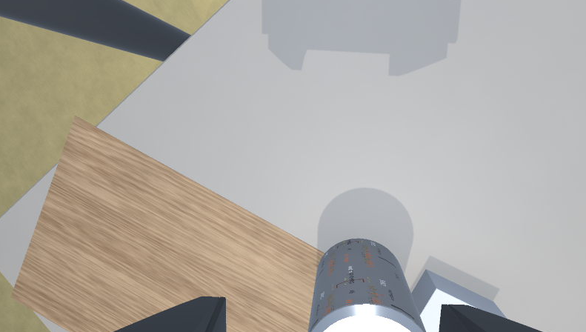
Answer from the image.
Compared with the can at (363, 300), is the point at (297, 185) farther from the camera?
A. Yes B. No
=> A
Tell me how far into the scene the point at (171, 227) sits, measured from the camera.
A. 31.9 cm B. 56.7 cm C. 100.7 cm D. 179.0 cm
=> A
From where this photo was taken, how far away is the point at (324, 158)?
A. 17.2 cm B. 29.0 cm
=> B
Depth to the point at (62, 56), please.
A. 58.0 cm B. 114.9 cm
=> B
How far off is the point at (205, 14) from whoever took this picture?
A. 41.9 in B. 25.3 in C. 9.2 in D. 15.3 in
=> A
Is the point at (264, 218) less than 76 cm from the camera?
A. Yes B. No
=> A
